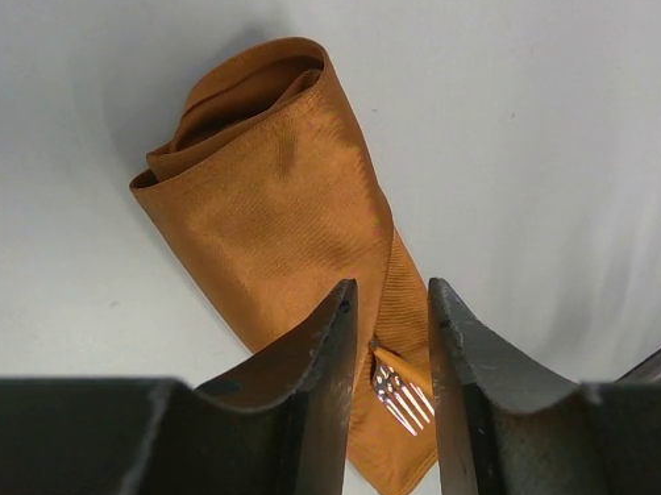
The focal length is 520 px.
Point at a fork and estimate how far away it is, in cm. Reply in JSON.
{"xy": [402, 396], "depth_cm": 27.5}
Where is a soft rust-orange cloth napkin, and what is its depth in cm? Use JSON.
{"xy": [262, 192], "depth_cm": 17.2}
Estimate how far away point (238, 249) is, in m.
0.176
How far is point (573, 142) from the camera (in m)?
0.320
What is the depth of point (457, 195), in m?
0.274
